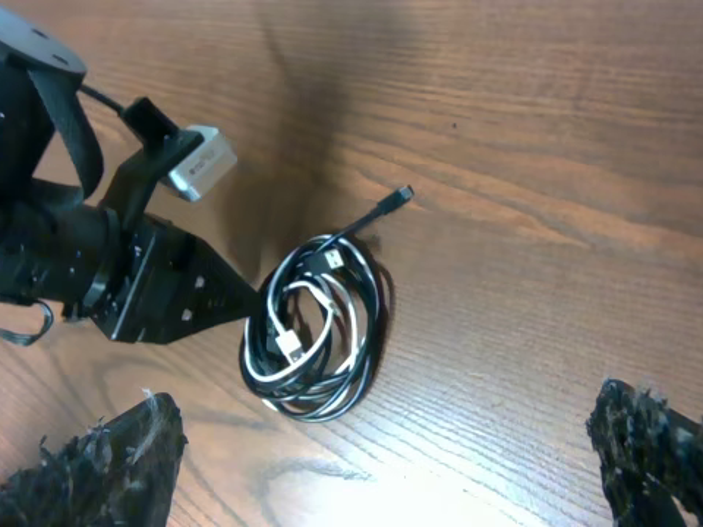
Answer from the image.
Quick one: depth of the point at 645,483? (in centimeters)
6.5 centimeters
In the actual world, the point at 645,483 is how far from the point at 290,44? (in centimeters)
42.4 centimeters
What is the depth value of the point at 290,44? (in centimeters)
41.4 centimeters
How far does the point at 54,311 lie from the point of view of this shot? (in centimeters)
50.7 centimeters
